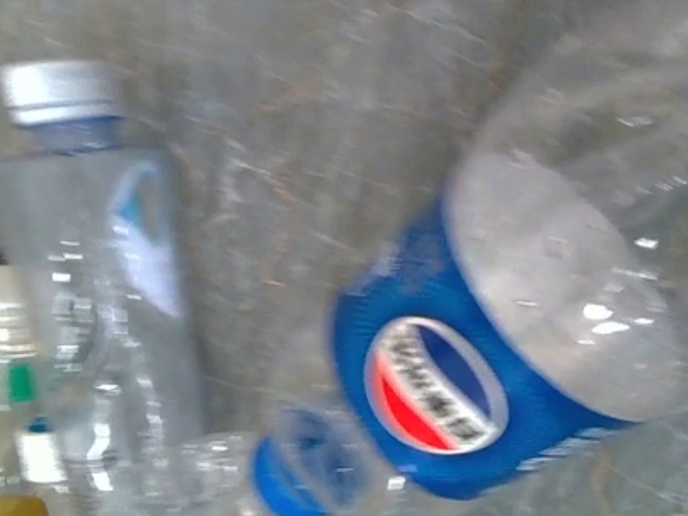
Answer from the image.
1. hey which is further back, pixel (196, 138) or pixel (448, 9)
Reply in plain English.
Pixel (196, 138) is deeper.
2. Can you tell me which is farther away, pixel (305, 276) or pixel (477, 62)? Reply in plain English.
The more distant is pixel (305, 276).
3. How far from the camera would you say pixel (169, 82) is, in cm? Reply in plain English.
Around 23.4 centimeters.
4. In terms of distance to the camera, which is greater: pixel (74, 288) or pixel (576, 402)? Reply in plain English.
Pixel (74, 288) is more distant.
